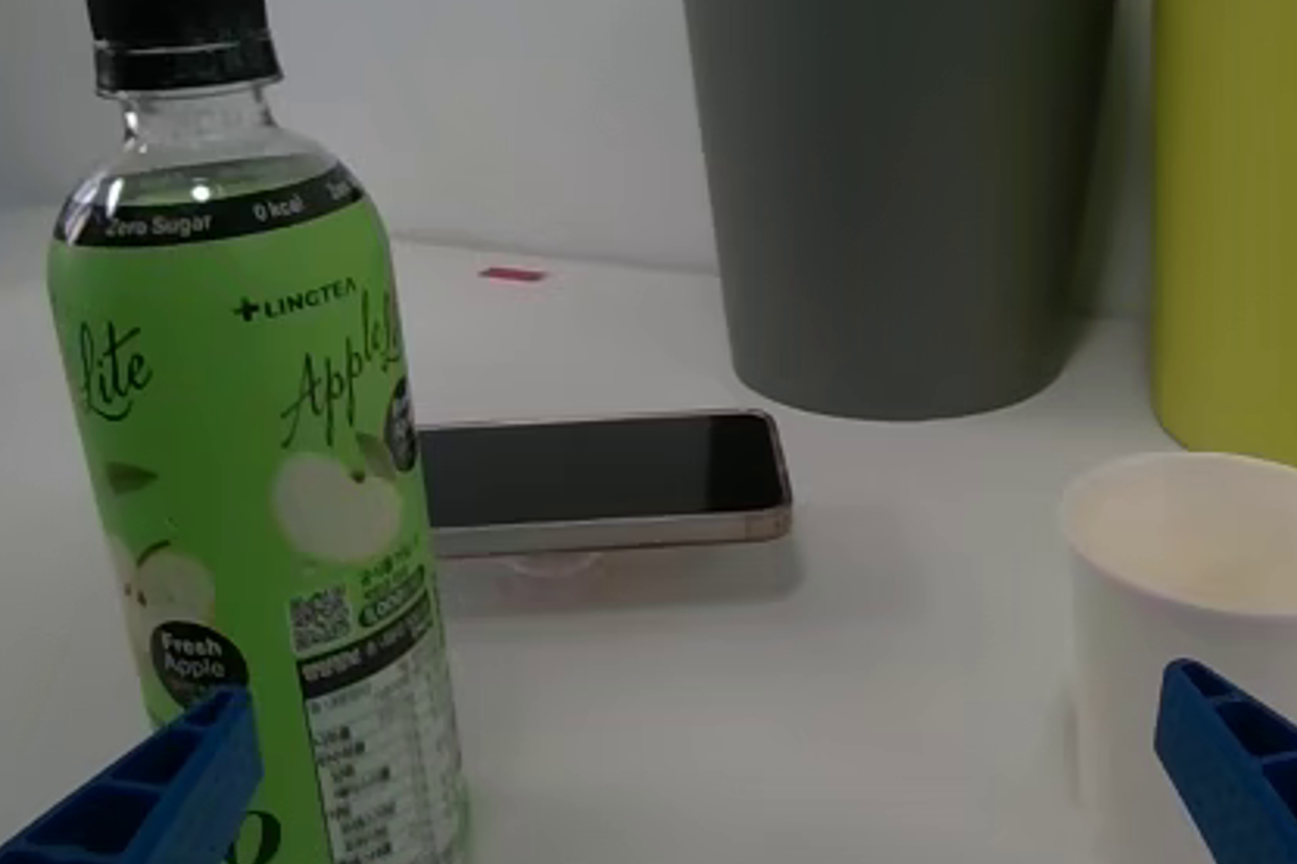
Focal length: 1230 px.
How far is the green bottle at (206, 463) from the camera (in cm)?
22.4
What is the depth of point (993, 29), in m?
0.454
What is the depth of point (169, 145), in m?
0.217
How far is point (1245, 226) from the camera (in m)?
0.427
